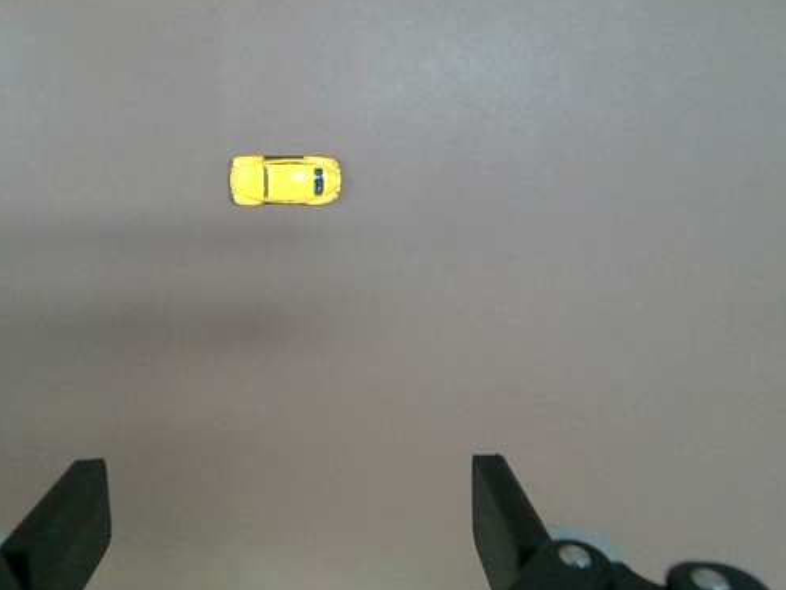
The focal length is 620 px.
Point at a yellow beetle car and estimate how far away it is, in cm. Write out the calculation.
Location: (309, 181)
Edges: (230, 180), (341, 180)
Span in pixels = 341 - 230 = 111 px
Physical span ≈ 10.2 cm
Depth = focal length · physical span / span in pixels = 620 · 10.2 / 111 = 57.0 cm
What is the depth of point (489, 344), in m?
0.629
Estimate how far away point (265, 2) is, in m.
0.578
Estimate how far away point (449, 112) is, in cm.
59.2
